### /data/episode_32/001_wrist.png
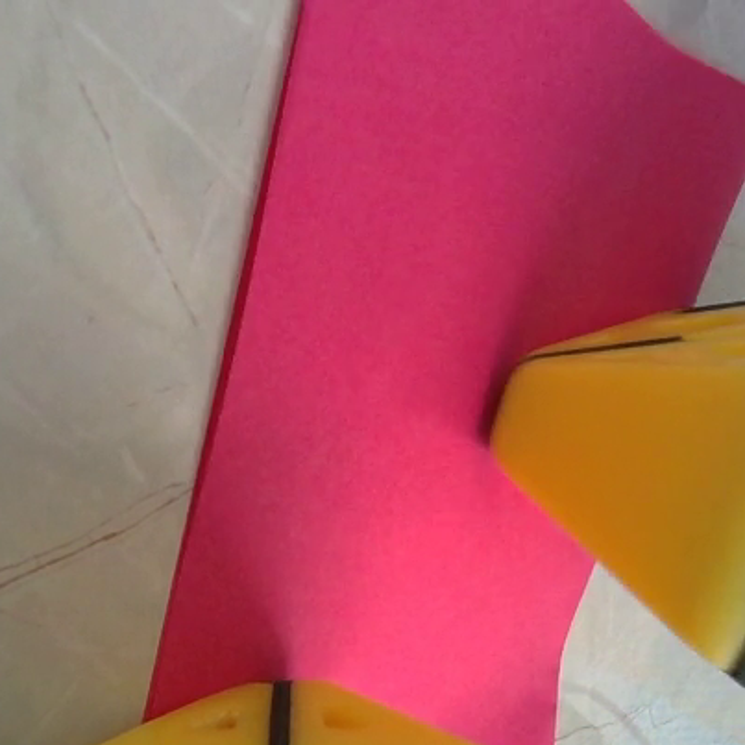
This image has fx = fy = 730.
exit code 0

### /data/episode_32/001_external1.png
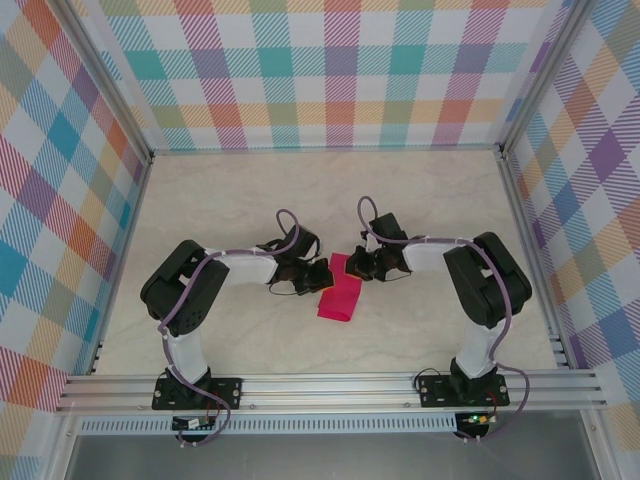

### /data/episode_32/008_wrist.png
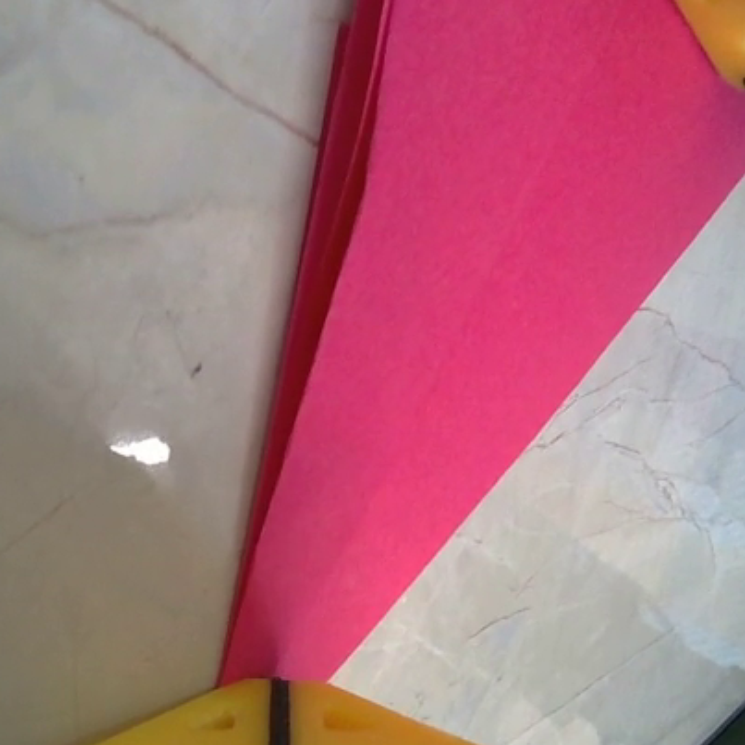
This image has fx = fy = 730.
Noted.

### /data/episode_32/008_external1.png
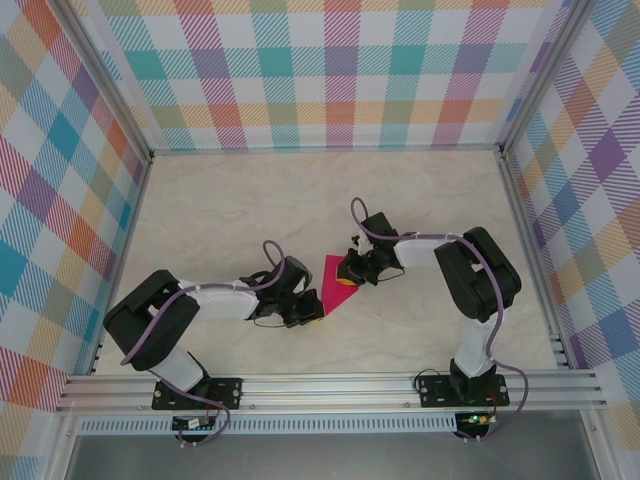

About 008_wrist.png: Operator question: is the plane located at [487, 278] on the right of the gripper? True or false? True
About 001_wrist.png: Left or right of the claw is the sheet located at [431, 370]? Looks like right.
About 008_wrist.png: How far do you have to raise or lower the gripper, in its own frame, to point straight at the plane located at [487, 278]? About 0.052 m up.
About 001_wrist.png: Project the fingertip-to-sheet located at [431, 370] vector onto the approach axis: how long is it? About 0.019 m along the axis.
